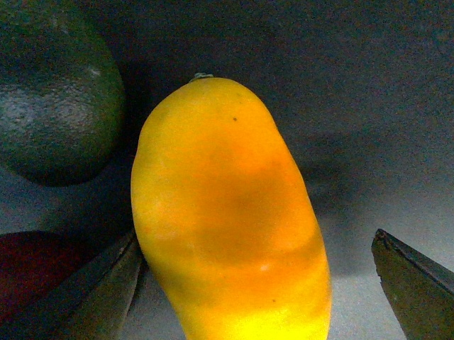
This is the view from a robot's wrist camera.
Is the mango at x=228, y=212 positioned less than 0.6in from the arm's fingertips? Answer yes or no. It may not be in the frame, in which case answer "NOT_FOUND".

no

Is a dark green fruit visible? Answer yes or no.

yes

